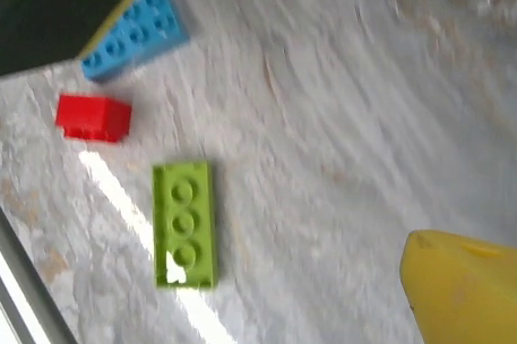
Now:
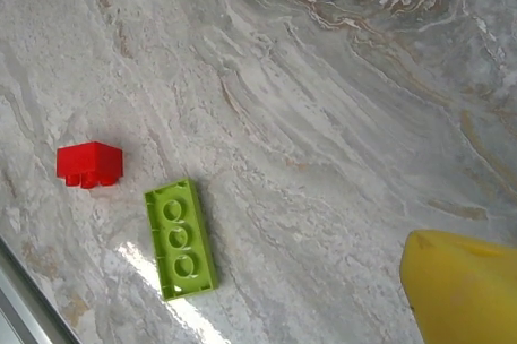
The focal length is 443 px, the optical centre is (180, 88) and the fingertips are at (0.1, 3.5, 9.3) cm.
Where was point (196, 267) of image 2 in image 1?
[197, 260]
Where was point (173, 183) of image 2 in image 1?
[187, 162]
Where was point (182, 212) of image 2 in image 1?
[192, 196]
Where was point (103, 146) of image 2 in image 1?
[113, 103]
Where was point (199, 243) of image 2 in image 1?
[206, 235]
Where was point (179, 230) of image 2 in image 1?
[185, 215]
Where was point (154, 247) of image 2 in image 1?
[153, 226]
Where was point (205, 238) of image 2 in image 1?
[213, 230]
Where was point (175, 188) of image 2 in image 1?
[189, 168]
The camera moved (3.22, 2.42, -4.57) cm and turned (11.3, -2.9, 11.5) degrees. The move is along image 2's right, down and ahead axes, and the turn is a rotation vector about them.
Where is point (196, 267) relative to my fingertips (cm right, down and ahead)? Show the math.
Match in image 1: (197, 260)
Lens distortion: small
Without the rotation = (197, 260) rotated by (-11.3, 2.9, -11.5) degrees = (270, 361)
Shift in y = 361 - 267 = 94 px
Pixels from centre = 361 - 88 = 273 px
Depth = (focal length * move down - pixels from centre * move ahead) / shift = (443 * 2.42 - 273 * (-4.57)) / 94 = (1072.06 - (-1247.61)) / 94 = 2319.67 / 94 = 24.7 cm
Right of the camera = (x - centre x) * depth / focal length = (196 - 180) * 24.7 / 443 = 0.9 cm
Down from the camera = (y - centre y) * depth / focal length = (267 - 88) * 24.7 / 443 = 10.0 cm
Offset = (right, down, depth) - fingertips = (0.9, 10.0, 24.7) - (0.1, 3.5, 9.3) = (0.8, 6.5, 15.4) cm
Between the fingers? no
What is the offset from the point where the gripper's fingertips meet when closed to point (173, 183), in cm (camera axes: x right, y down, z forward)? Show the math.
Match in image 1: (187, 162)
Lens distortion: small
Without the rotation = (187, 162) rotated by (-11.3, 2.9, -11.5) degrees = (235, 250)
Shift in y = 250 - 183 = 67 px
Pixels from centre = 250 - 88 = 162 px
Depth = (focal length * move down - pixels from centre * move ahead) / shift = (443 * 2.42 - 162 * (-4.57)) / 67 = (1072.06 - (-740.34)) / 67 = 1812.4 / 67 = 27.1 cm
Right of the camera = (x - centre x) * depth / focal length = (173 - 180) * 27.1 / 443 = -0.4 cm
Down from the camera = (y - centre y) * depth / focal length = (183 - 88) * 27.1 / 443 = 5.8 cm
Offset = (right, down, depth) - fingertips = (-0.4, 5.8, 27.1) - (0.1, 3.5, 9.3) = (-0.5, 2.3, 17.8) cm
Between the fingers? no
